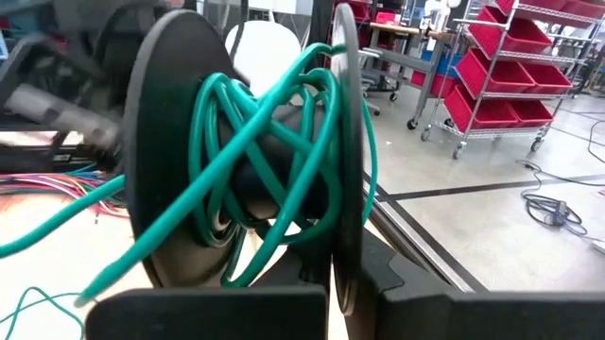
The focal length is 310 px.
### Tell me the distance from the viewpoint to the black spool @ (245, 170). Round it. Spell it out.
eleven centimetres

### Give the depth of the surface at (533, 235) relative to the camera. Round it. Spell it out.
one hundred eighty-four centimetres

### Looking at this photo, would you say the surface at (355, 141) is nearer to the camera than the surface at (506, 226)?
yes

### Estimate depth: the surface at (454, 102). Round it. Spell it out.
two hundred eighty-eight centimetres

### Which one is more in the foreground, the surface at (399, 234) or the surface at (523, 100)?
the surface at (399, 234)

